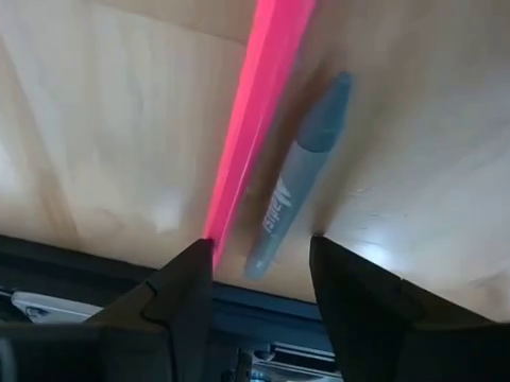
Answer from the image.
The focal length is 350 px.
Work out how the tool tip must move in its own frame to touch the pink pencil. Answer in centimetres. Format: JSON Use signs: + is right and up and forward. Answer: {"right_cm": -0.5, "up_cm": 4.6, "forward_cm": -2.7}
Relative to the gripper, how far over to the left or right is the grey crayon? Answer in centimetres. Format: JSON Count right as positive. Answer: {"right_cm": 0.5}
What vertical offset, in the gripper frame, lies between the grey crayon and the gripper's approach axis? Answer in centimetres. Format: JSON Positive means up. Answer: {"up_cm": 3.3}
